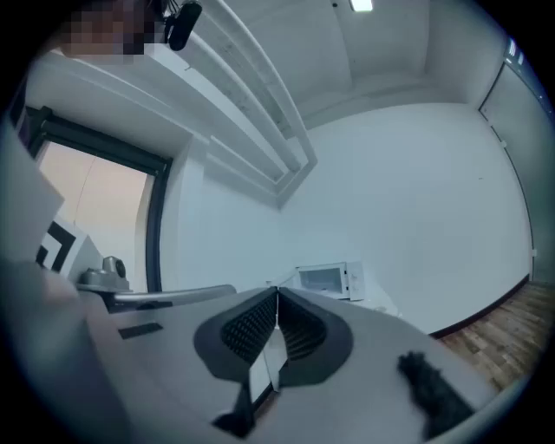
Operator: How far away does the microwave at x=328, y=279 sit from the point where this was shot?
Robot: 38.6 inches
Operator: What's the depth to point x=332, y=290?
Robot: 33.8 inches
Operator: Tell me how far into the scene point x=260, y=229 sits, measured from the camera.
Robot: 42.4 inches
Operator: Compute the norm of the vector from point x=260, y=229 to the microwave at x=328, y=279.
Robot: 27.2 inches
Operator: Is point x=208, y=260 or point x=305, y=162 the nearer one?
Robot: point x=208, y=260
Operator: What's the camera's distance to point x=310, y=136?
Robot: 55.2 inches
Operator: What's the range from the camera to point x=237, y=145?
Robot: 39.1 inches
